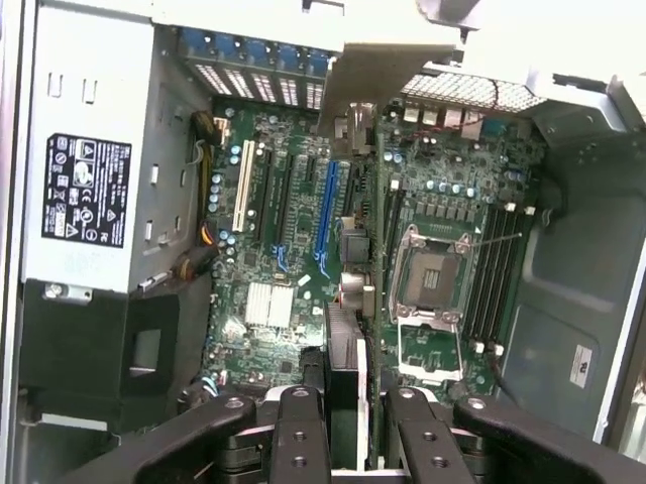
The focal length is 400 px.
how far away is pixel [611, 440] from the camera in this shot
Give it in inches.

10.6 in

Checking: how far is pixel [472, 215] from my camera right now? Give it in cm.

39.3 cm

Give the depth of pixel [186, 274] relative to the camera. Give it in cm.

32.5 cm

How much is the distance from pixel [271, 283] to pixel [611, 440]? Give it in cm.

29.5 cm

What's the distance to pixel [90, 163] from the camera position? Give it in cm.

23.9 cm

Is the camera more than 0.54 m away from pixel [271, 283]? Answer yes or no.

No

